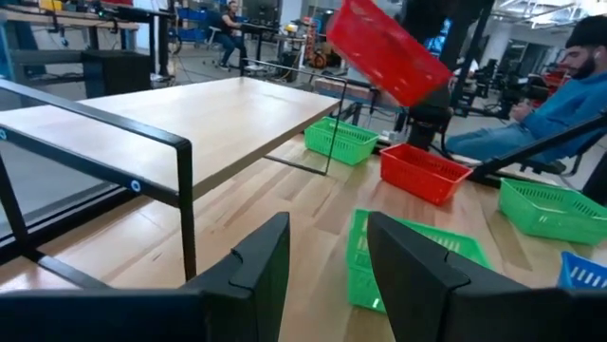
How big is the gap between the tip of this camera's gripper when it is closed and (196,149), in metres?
0.17

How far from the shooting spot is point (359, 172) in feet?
2.09

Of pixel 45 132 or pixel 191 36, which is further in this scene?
pixel 191 36

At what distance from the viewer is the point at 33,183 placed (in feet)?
6.24

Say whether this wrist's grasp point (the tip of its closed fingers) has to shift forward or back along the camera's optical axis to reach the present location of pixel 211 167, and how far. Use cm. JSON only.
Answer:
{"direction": "forward", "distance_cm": 11.5}

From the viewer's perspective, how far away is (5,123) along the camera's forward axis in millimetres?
233

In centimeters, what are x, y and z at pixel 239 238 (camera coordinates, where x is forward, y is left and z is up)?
(38.3, 8.3, -8.1)

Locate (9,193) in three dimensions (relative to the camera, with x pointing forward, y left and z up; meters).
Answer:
(0.271, 0.264, -0.018)

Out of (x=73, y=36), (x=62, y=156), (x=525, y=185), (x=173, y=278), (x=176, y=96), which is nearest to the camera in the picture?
(x=62, y=156)

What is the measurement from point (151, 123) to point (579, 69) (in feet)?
7.20

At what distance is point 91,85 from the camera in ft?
10.02

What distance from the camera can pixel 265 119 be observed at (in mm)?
356

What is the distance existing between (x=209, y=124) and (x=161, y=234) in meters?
0.16

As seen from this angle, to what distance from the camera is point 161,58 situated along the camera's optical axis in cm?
367.6

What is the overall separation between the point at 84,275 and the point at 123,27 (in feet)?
13.76

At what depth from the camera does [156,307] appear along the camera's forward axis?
0.03 meters

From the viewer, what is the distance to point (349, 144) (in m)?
0.65

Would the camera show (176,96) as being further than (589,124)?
No

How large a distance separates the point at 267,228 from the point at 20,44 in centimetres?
414.7

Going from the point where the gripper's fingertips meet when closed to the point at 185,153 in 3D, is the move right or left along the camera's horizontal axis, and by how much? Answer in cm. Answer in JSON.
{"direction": "left", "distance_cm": 7.8}

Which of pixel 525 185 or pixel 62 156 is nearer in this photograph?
pixel 62 156

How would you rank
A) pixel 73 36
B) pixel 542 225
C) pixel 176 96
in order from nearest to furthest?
pixel 176 96 → pixel 542 225 → pixel 73 36

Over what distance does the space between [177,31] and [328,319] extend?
4608 mm

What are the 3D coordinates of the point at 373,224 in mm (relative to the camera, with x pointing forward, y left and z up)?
(99, -22, -16)

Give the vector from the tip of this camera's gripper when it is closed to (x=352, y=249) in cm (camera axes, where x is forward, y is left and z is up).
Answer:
(26.3, -4.6, -7.2)

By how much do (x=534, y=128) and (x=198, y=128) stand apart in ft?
5.86

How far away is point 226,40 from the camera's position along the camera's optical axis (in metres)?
4.03
